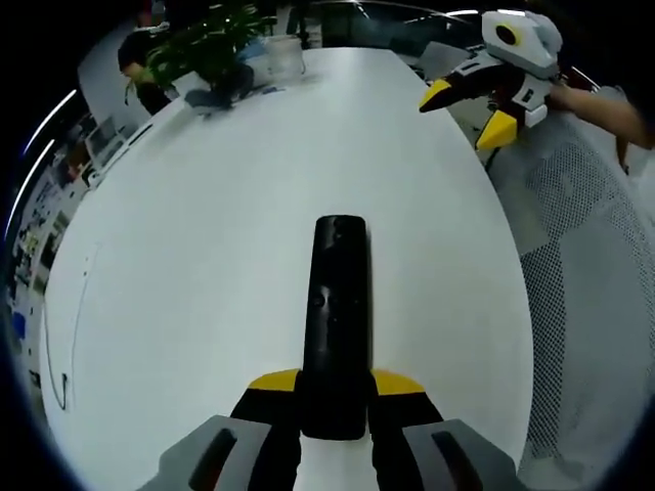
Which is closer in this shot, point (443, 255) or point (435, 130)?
point (443, 255)

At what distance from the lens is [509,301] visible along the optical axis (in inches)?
5.40

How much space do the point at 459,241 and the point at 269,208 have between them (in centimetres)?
16.9

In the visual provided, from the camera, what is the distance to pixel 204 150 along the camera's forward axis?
25.0 centimetres

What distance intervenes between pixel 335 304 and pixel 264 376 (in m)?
0.055

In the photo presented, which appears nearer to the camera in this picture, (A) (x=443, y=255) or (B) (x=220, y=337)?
(B) (x=220, y=337)

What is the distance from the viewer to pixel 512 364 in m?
0.114

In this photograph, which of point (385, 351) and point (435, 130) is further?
point (435, 130)

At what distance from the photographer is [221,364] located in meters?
0.126

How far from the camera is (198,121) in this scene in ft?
1.064

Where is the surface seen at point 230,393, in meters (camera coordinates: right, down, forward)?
(-0.075, 0.088, 0.117)

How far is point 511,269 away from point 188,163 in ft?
1.377

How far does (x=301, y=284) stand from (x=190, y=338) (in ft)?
0.330

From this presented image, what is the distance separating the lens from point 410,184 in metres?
0.193

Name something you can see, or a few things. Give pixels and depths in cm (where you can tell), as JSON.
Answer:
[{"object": "white table", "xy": [204, 236], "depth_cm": 17.5}, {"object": "thin cable", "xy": [49, 353]}, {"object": "long black remote control", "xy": [337, 317], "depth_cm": 11.5}]

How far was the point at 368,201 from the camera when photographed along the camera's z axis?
0.603ft

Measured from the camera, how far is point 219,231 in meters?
0.176

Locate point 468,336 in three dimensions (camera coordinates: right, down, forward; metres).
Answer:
(0.092, 0.051, 0.129)
